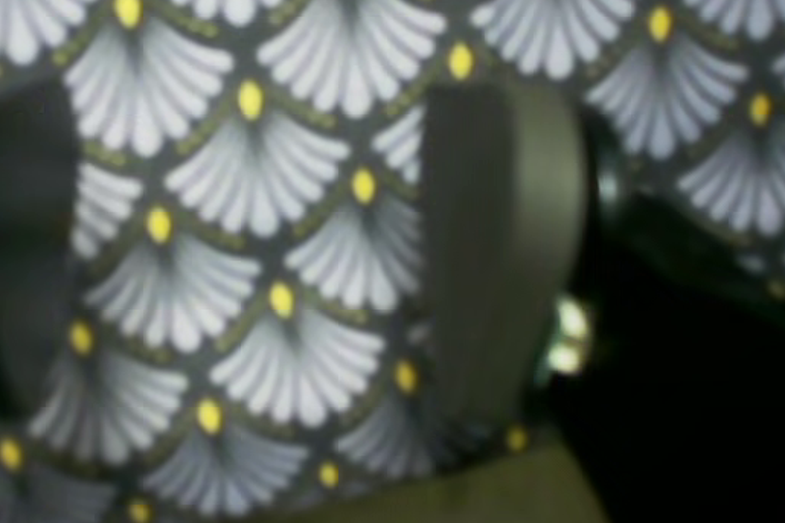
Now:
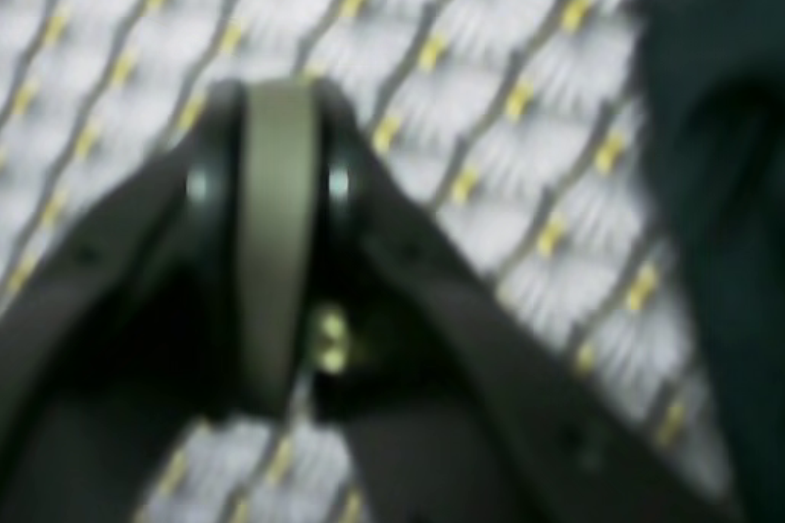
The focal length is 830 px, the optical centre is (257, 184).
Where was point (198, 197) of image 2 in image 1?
moved
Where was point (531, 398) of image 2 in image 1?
on the gripper
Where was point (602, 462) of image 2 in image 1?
on the gripper
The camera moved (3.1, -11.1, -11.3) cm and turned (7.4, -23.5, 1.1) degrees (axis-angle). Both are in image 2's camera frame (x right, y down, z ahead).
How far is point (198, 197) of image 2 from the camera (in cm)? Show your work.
Match in image 1: it moved, so can't triangulate
Depth by eye ~ 9.7 cm
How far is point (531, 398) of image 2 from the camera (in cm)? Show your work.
Match in image 1: it moves with the camera, so can't triangulate
Depth by eye ~ 6.8 cm
